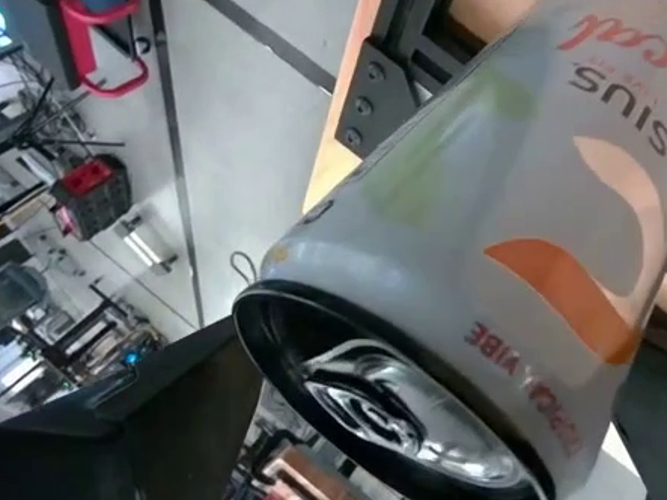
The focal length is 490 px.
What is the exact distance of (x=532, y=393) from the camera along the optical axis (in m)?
0.066

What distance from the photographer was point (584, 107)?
86mm

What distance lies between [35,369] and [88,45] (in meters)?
2.731

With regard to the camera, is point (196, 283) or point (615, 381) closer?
point (615, 381)

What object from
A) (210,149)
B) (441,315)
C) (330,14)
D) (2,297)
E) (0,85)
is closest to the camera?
(441,315)

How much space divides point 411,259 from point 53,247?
171.31 inches

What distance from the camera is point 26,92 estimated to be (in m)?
2.804

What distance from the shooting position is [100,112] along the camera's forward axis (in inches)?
97.36

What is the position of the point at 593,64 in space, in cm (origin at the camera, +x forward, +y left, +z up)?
(9.2, -5.2, 3.7)

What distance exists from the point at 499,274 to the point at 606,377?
0.080 feet

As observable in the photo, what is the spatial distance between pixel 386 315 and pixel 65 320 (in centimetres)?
420.0

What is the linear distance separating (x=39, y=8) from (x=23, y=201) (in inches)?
83.02

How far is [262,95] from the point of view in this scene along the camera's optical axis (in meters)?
1.563

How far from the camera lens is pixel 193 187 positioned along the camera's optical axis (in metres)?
2.344

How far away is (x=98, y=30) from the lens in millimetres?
1782

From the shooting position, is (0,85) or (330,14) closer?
(330,14)

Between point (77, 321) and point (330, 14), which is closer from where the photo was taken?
point (330, 14)

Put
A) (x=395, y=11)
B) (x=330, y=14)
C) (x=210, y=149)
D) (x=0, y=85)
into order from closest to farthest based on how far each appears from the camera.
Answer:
(x=395, y=11), (x=330, y=14), (x=210, y=149), (x=0, y=85)

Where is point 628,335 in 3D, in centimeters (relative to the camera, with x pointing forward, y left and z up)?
(7.5, -4.8, -1.4)

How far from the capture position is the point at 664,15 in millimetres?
101

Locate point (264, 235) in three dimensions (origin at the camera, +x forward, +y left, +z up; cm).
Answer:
(218.4, 29.6, 6.3)

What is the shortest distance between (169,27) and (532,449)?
185.2cm

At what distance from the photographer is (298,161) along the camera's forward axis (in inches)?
65.19
